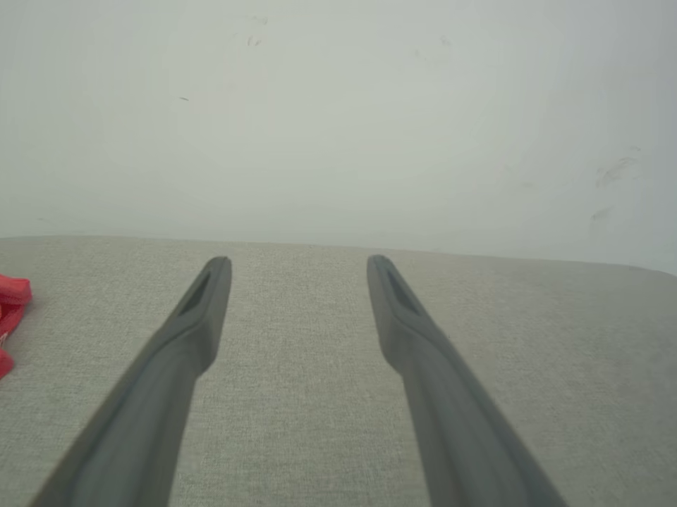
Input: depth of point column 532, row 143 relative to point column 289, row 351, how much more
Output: 38.7 cm
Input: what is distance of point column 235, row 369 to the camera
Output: 26.2 cm
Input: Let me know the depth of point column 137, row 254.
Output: 39.9 cm
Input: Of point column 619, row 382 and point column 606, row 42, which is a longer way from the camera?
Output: Point column 606, row 42
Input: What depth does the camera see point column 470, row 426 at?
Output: 6.0 cm
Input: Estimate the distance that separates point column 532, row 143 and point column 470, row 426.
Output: 74.4 cm
